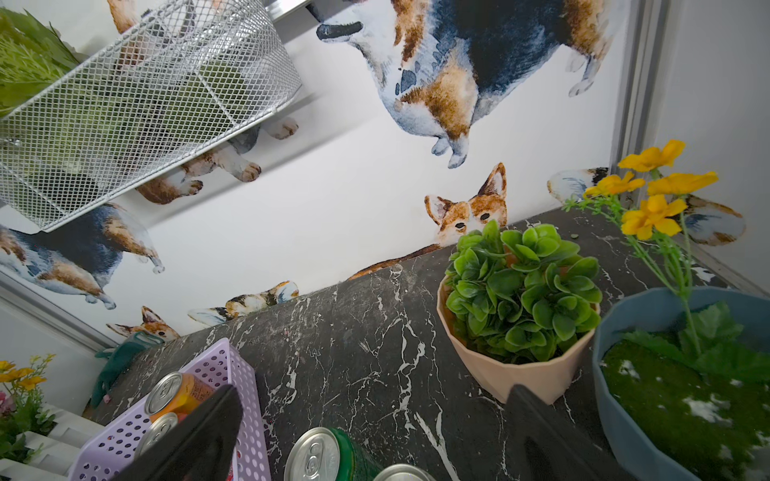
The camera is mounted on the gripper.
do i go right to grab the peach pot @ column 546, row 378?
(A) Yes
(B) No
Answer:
(A) Yes
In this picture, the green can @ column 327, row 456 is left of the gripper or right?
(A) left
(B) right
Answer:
(A) left
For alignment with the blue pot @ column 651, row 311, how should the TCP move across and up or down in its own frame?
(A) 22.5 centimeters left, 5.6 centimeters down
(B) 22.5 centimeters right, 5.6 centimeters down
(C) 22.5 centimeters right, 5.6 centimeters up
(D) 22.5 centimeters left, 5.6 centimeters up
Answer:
(B) 22.5 centimeters right, 5.6 centimeters down
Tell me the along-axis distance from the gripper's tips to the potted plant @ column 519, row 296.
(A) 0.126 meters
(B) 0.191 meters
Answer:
(A) 0.126 meters
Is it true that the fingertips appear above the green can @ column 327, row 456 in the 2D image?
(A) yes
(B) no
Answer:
(A) yes
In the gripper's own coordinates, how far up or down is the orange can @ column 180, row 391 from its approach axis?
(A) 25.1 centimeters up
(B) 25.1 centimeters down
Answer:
(B) 25.1 centimeters down
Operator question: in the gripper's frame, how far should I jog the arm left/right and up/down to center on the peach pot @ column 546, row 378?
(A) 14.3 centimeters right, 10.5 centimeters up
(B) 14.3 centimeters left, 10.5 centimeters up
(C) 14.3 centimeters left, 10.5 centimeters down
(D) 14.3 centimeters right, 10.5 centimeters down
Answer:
(D) 14.3 centimeters right, 10.5 centimeters down
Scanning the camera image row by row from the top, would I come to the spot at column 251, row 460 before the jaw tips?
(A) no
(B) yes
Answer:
(A) no
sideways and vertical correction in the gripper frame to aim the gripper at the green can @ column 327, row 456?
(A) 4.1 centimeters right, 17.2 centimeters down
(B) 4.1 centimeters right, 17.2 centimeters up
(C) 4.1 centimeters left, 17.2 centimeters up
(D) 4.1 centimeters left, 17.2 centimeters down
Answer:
(D) 4.1 centimeters left, 17.2 centimeters down
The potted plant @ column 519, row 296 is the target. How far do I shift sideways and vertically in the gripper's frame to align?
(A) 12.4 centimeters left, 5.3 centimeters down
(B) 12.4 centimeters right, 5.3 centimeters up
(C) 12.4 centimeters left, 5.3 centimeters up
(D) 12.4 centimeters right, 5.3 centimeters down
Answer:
(D) 12.4 centimeters right, 5.3 centimeters down
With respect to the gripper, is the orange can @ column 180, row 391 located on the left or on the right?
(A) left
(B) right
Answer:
(A) left
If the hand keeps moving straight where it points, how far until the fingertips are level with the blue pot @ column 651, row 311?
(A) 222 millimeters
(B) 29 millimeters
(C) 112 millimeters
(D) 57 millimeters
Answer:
(C) 112 millimeters
